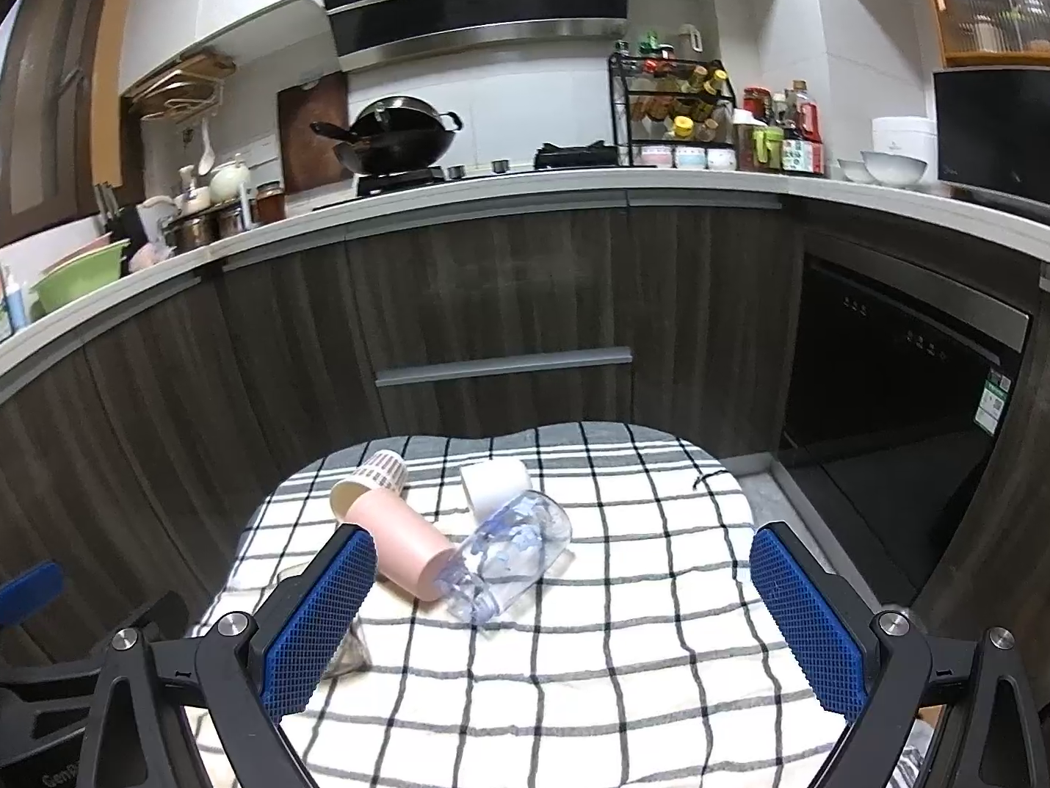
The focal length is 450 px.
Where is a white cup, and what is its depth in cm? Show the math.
Pixel: (494, 485)
Edges: (466, 497), (529, 475)
Apparent size = sqrt((529 - 466)**2 + (497 - 475)**2) = 67 px
Real size ~ 6.7 cm
Depth = focal length * real size / apparent size = 450 * 6.7 / 67 = 45.0 cm
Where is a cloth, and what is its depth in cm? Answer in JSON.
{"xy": [593, 702], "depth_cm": 27.9}
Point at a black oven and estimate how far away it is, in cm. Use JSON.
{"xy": [902, 408], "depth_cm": 62.1}
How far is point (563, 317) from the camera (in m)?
0.964
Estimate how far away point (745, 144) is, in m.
1.023
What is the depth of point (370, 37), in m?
0.933
